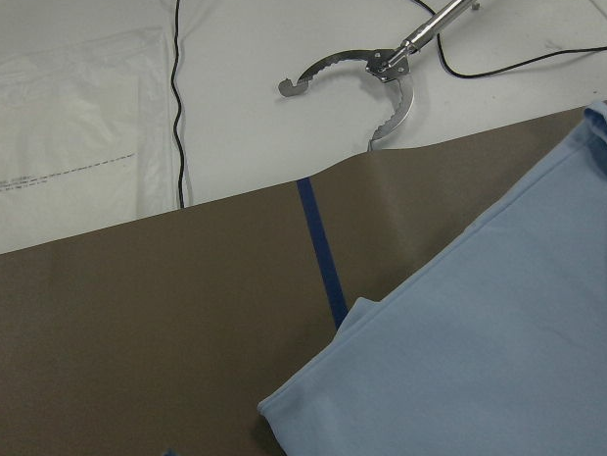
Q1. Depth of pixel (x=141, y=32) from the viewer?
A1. 62.1 cm.

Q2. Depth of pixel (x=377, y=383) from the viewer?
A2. 26.4 cm.

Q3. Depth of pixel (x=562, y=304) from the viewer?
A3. 27.5 cm.

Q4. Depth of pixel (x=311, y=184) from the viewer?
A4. 33.8 cm.

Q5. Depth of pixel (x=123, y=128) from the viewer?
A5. 53.4 cm.

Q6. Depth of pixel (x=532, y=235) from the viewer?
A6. 30.1 cm.

